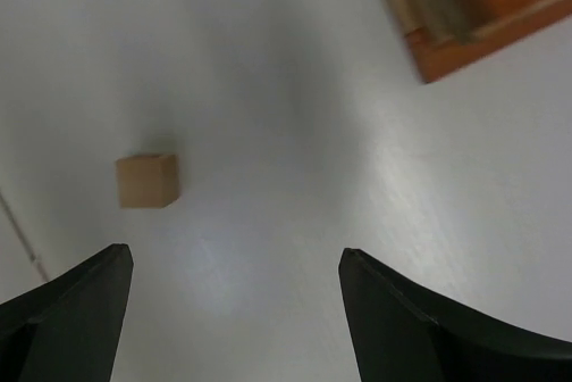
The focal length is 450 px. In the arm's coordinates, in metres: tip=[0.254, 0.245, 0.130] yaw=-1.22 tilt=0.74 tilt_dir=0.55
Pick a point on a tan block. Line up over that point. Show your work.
Tan block: at (146, 179)
Going straight down, the gripper lands at: (273, 199)
Offset right in the image ~ -0.075 m
Offset up in the image ~ 0.016 m
Image right, in the arm's axes = (cos(yaw), sin(yaw)) = (cos(-1.22), sin(-1.22)) = (0.344, -0.939)
Image up, in the arm's axes = (-sin(yaw), cos(yaw)) = (0.939, 0.344)
Move = offset right * image right + offset up * image up = -0.075 * (0.344, -0.939) + 0.016 * (0.939, 0.344) = (-0.011, 0.076) m
Target = tip + move = (0.254, 0.245) + (-0.011, 0.076) = (0.243, 0.321) m
Distance to move = sqrt((-0.011)**2 + 0.076**2) = 0.077 m
Lined up already (within 0.02 m)? 0.077 >= 0.02, so no
